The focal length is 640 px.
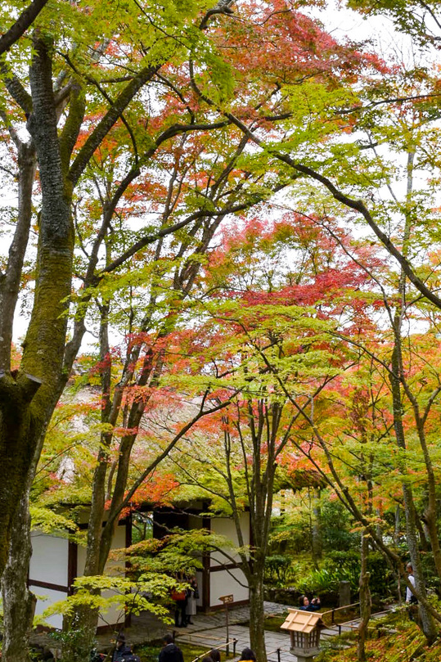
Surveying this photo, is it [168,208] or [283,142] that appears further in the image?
[168,208]

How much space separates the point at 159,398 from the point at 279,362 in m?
2.59

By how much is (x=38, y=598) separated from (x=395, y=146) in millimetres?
10893

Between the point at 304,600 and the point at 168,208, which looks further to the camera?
the point at 304,600

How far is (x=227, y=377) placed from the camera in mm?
9461

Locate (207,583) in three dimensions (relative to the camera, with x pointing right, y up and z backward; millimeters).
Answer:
(-338, -6453, -16595)

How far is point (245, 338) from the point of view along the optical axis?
9.17 m

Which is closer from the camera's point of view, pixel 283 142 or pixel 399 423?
pixel 283 142

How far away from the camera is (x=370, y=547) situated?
18446 millimetres

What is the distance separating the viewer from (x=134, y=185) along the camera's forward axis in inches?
379

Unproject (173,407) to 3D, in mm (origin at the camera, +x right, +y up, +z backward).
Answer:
(-1051, -1728, -14467)

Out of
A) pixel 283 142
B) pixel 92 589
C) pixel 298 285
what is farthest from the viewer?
pixel 298 285

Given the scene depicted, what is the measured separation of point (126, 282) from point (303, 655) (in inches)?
237

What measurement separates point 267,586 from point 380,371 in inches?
385

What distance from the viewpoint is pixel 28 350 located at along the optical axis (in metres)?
5.23

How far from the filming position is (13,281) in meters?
6.59

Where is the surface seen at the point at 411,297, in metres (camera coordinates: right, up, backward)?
(2.57, 0.45, -8.67)

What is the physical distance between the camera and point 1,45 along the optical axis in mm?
3579

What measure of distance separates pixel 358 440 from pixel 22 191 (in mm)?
7723

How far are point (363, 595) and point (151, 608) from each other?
439 centimetres

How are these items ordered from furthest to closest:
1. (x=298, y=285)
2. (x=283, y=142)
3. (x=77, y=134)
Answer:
(x=298, y=285), (x=77, y=134), (x=283, y=142)

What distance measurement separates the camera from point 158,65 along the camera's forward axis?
19.9 ft

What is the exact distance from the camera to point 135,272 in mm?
7040
